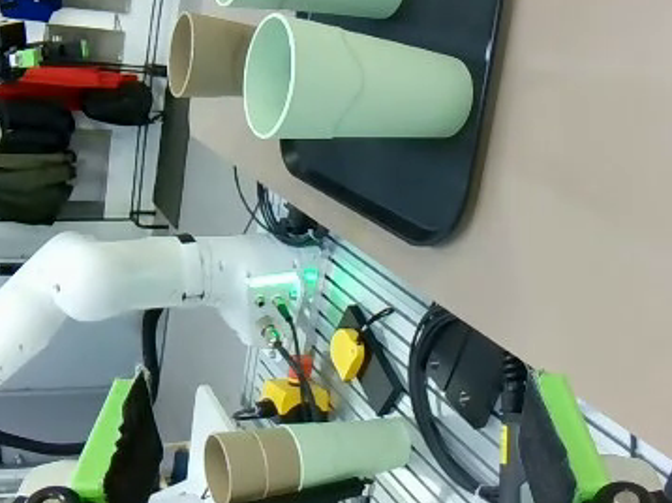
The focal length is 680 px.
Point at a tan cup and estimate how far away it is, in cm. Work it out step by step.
Position in the image: (209, 49)
Edge pixels: (200, 97), (215, 18)
Span in the image = √((215 - 200)² + (97 - 18)²) = 80 px
True span ≈ 7.9 cm
Depth = focal length × true span / span in the image = 680 × 7.9 / 80 = 67.2 cm
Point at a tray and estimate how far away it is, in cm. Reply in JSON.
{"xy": [408, 184], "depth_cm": 58.8}
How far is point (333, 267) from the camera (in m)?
1.007
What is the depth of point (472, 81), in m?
0.509
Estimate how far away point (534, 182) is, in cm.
45.7
